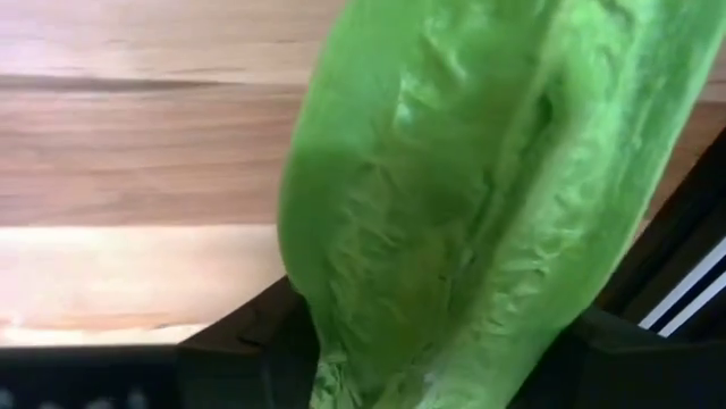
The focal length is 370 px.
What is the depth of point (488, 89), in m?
0.061
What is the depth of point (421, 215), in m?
0.069
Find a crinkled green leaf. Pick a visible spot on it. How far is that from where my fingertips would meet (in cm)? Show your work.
Where the fingertips would meet: at (405, 266), depth ≈ 10.9 cm
Crinkled green leaf: at (454, 193), depth ≈ 6.7 cm
Forward = object depth − fingertip depth = 6.7 − 10.9 = -4.2 cm
Right of the fingertips ≈ 0.5 cm
Down from the fingertips ≈ -2.0 cm
Straight-line distance = √(forward² + right² + down²) = √((-4.2)² + 0.5² + (-2.0)²) = 4.7 cm
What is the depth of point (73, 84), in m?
0.081
